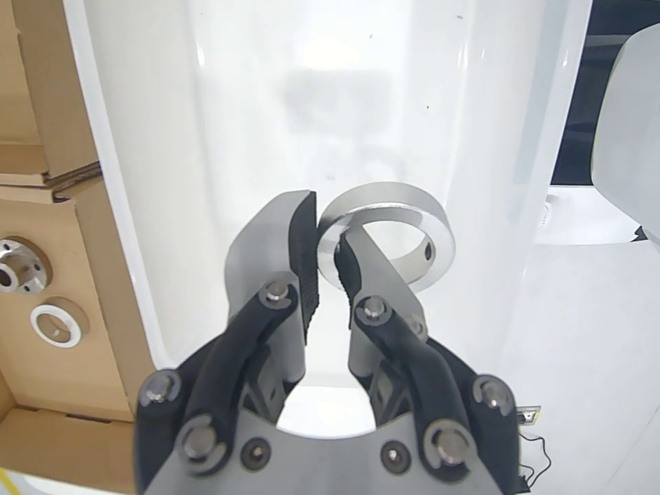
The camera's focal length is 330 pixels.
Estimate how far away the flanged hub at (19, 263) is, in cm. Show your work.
Physical span ≈ 4.4 cm
Endpoints: (16, 291), (22, 239)
Apparent span = √((22 - 16)² + (291 - 239)²) = 52 px
Depth = focal length · physical span / apparent span = 330 · 4.4 / 52 = 27.9 cm
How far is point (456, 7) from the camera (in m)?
0.190
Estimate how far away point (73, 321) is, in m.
0.288
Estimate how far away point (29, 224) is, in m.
0.264
